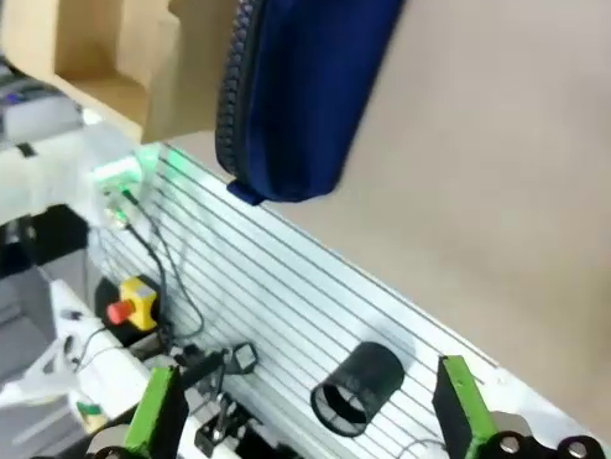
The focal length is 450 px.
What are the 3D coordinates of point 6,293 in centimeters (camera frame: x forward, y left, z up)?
(316.0, 248.6, -50.6)

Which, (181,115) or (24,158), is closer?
(181,115)

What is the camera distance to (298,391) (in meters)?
0.68

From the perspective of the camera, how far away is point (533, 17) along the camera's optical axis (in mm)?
226

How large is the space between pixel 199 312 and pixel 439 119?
59.7cm

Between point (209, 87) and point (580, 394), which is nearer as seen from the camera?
point (580, 394)

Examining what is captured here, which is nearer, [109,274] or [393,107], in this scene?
[393,107]

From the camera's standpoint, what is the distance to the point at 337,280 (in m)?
0.57

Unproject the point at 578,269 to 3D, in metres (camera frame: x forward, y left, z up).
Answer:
(0.256, -0.178, -0.023)

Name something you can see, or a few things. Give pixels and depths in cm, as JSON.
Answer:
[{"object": "navy pencil case", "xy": [313, 69], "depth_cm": 27.3}]

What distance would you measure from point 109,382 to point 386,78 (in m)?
0.87

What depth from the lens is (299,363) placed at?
657 millimetres

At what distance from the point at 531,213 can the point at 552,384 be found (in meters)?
0.13

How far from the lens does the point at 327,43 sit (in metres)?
0.26

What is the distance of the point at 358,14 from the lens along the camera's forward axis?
10.12 inches

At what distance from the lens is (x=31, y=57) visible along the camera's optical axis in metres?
0.42

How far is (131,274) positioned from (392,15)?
76.4 cm

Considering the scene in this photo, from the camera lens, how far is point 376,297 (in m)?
0.54
